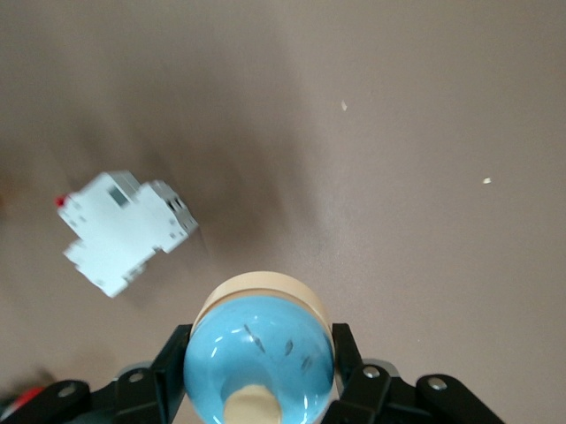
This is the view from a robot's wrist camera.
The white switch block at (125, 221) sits 22.8cm from the camera.
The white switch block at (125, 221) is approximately 8.2cm in width.
